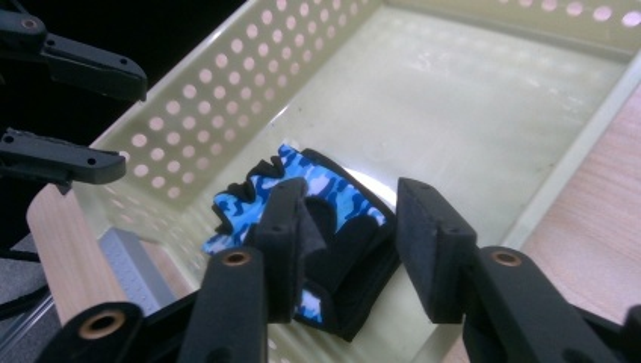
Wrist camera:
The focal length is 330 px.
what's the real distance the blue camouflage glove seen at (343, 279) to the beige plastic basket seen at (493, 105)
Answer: 6.0 inches.
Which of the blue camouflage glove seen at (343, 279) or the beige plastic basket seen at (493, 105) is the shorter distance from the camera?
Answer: The blue camouflage glove.
